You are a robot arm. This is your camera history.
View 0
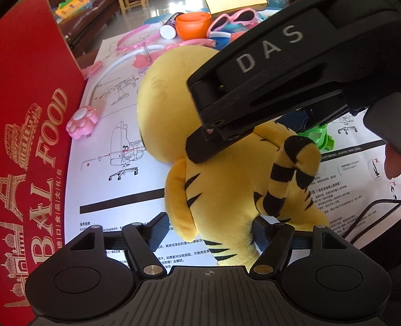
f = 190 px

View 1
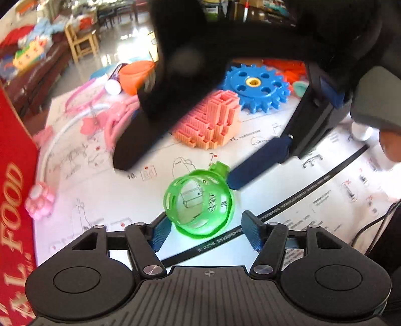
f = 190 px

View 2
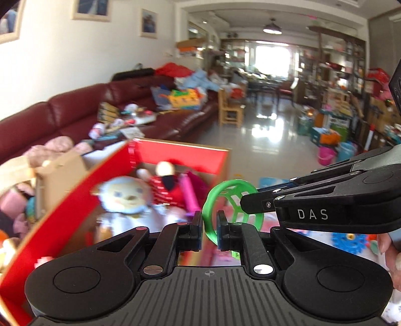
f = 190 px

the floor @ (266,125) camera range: 3055 mm
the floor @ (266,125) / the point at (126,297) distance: 3296 mm
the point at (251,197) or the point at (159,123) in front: The point at (251,197)
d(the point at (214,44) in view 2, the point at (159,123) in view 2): 4334 mm
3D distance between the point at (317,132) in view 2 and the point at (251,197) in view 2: 2590 mm
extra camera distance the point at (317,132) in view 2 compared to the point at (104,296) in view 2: 2125 mm
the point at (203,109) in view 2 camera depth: 2216 mm
